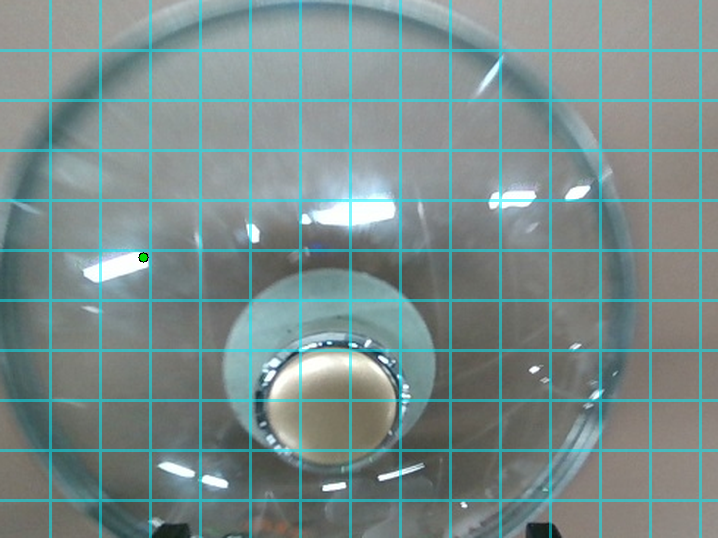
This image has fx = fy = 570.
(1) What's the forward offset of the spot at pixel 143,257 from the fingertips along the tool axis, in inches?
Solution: 1.9 in forward.
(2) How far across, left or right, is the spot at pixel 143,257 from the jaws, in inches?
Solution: Roughly 3.2 in to the left.
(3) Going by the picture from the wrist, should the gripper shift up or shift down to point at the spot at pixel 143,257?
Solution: Up, as the camera sees it.
